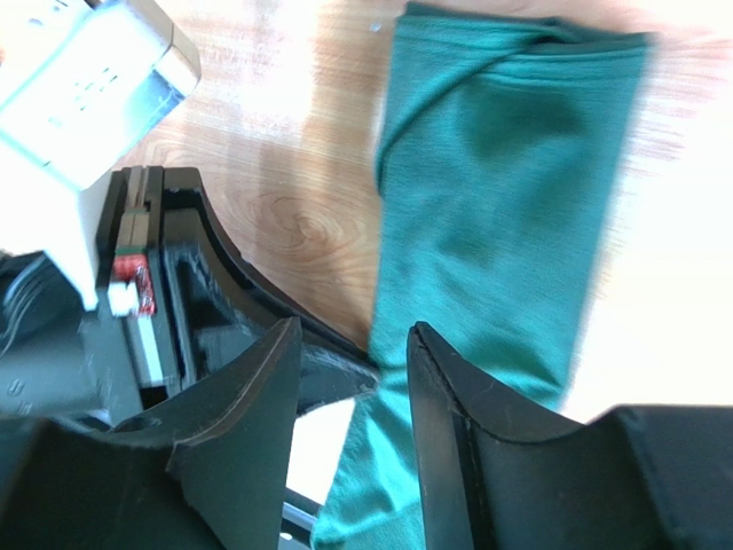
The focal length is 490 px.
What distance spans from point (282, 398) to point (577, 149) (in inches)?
4.90

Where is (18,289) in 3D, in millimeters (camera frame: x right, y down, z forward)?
(-107, 4, 148)

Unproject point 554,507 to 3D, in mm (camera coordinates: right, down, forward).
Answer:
(17, 21, 46)

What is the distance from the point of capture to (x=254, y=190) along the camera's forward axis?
225mm

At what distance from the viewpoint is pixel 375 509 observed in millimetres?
259

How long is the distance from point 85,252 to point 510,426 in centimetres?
11.9

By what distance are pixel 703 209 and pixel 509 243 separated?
0.062 m

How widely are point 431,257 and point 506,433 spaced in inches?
5.35

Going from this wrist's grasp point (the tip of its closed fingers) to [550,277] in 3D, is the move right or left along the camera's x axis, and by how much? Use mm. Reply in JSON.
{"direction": "right", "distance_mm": 73}

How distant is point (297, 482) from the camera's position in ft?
0.954

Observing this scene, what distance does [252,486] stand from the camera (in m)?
0.081

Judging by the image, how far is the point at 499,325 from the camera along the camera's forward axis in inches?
7.76

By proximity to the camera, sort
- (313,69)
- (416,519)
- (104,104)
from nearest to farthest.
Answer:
(104,104) < (313,69) < (416,519)

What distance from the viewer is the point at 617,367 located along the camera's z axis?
0.192 metres

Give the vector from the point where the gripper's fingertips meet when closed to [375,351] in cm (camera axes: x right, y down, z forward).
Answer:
(0.8, 1.8, 7.5)

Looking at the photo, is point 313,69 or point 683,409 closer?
point 683,409

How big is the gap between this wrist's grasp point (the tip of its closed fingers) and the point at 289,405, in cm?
3.6

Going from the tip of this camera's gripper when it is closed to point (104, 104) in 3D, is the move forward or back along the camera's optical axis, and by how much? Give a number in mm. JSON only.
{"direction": "back", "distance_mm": 35}

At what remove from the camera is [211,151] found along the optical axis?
22.7 centimetres

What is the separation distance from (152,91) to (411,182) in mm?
101

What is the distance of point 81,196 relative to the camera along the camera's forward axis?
0.416ft

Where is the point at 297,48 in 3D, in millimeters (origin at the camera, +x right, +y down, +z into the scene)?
(-27, -89, 193)

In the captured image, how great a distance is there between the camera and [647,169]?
0.163 metres

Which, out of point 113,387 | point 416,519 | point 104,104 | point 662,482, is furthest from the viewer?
point 416,519

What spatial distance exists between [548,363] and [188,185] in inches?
5.97

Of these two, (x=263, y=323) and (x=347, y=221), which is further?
(x=347, y=221)

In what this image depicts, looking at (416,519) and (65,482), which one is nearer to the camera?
(65,482)
